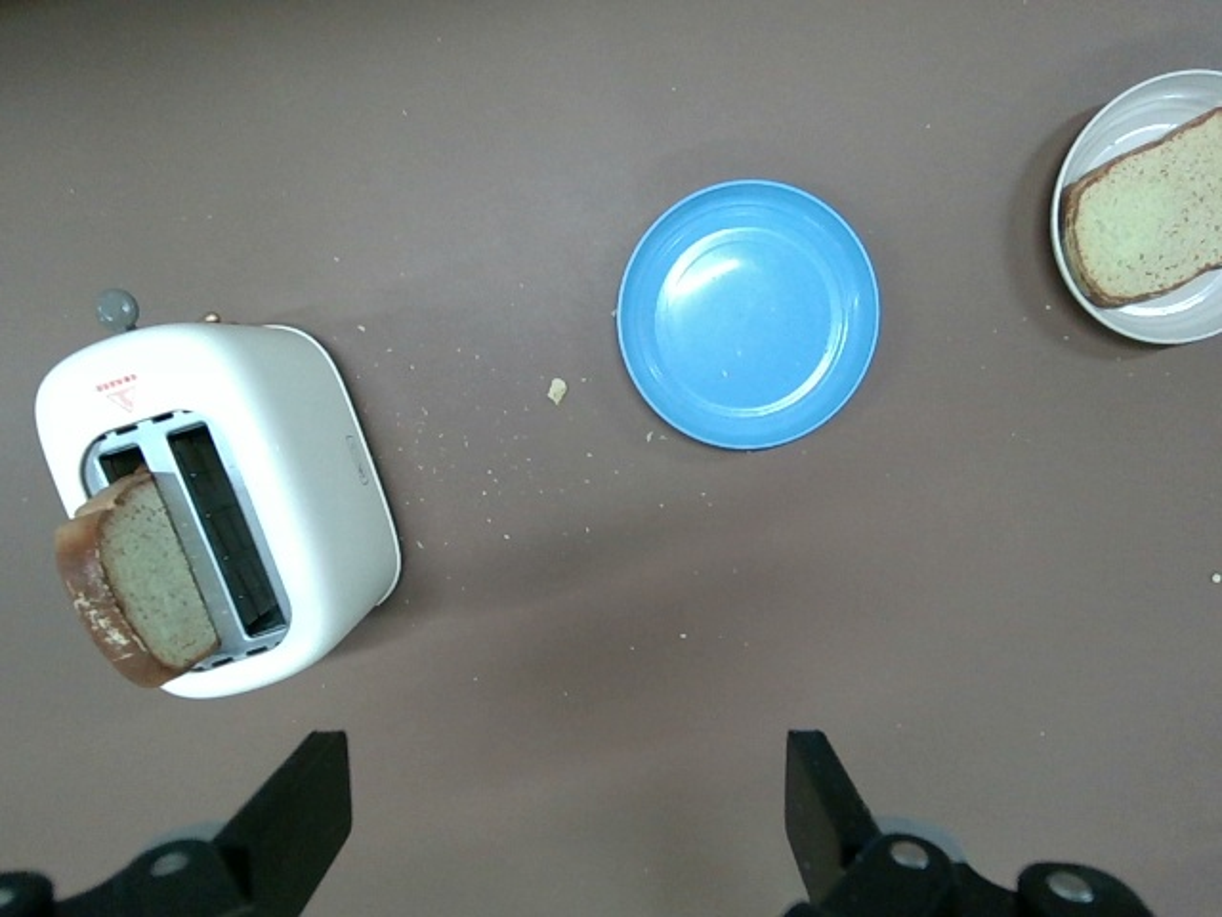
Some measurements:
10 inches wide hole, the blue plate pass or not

yes

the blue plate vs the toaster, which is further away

the blue plate

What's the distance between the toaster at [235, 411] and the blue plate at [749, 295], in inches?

approximately 14.4 inches

